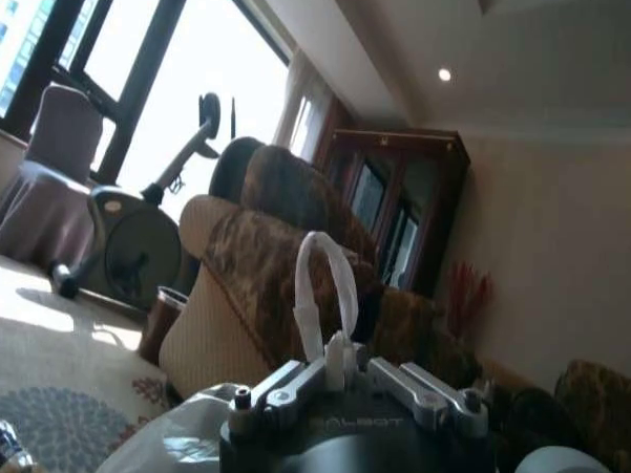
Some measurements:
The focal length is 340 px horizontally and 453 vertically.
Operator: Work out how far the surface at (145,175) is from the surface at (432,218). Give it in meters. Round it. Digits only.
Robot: 2.6
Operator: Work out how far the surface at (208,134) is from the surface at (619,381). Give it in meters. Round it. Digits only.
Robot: 2.9
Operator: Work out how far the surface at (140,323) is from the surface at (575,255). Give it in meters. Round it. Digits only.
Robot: 3.1
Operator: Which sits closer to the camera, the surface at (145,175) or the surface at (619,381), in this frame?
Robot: surface at (619,381)
